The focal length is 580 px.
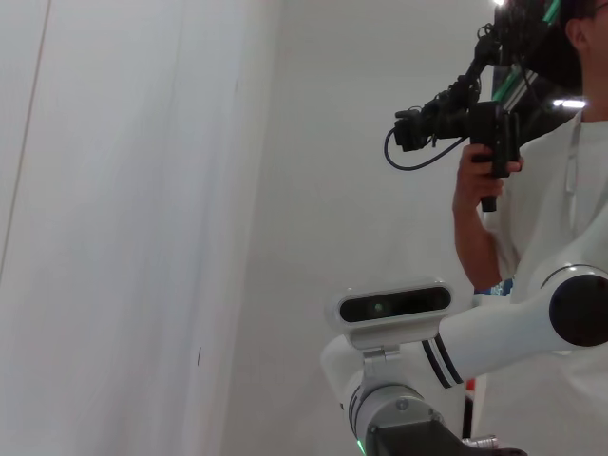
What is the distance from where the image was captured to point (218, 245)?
4.663 feet

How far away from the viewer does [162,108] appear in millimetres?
982

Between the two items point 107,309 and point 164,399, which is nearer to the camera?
point 107,309

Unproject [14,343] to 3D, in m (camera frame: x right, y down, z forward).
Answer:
(-0.319, 0.127, 0.658)

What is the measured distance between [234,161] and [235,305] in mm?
452

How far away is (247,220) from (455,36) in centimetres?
89.0

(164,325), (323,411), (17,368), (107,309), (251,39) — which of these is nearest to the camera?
(17,368)

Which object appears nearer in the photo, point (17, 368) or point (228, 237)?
point (17, 368)

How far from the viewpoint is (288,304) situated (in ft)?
5.87

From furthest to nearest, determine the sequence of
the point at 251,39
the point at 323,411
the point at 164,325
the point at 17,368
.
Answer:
the point at 323,411
the point at 251,39
the point at 164,325
the point at 17,368

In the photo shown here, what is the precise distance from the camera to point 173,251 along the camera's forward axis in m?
1.11

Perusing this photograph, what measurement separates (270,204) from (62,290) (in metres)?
1.11

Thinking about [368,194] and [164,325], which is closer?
[164,325]

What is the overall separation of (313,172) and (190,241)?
0.71 meters

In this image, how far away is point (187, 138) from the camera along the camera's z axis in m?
1.11

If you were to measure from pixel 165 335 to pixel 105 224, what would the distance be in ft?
1.20

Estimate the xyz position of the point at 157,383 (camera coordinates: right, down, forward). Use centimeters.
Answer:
(-27.1, 29.4, 111.8)

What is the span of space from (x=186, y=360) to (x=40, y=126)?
74.6 cm

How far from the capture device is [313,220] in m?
1.81

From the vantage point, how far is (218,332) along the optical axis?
153.7 cm

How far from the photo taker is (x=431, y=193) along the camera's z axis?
1.81 meters

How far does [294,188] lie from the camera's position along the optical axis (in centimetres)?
182.7

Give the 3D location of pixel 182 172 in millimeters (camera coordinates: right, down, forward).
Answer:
(-220, -112, 1107)
